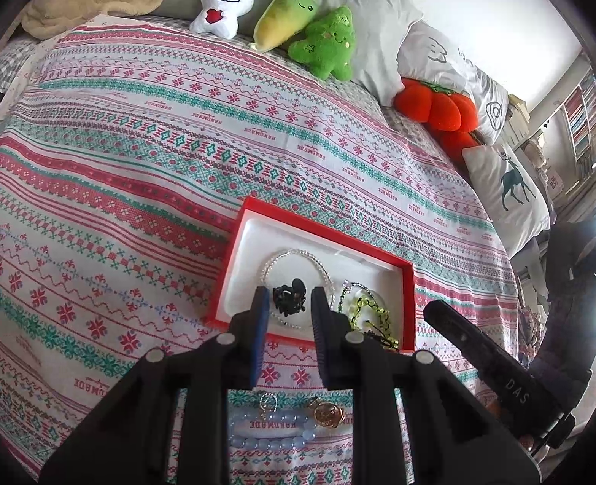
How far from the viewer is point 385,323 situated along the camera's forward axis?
0.655 feet

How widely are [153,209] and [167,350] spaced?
4.46 inches

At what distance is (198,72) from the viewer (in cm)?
24.0

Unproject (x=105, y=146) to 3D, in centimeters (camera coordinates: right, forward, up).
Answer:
(-18.7, 15.6, 9.3)

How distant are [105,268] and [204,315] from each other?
8.6 cm

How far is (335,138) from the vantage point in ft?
1.019

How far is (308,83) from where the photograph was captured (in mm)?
321

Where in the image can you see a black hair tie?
(290, 301)

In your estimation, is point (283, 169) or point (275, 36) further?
point (275, 36)

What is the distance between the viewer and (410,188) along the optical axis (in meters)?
0.361

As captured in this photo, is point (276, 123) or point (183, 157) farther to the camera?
point (276, 123)

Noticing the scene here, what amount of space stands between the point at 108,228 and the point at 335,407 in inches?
9.59

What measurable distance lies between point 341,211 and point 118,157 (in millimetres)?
246

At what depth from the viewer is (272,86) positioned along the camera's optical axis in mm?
283

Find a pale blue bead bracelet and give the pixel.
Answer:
(269, 430)

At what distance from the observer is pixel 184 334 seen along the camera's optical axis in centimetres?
15.1

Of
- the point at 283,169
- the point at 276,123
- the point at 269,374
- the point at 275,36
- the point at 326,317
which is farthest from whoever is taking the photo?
the point at 275,36

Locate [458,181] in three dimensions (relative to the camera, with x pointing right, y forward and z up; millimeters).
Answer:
(335, 394, 124)

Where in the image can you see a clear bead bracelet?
(296, 255)

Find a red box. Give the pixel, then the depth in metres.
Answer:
[320,232], 0.189 metres

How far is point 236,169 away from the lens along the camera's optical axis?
21.6 centimetres
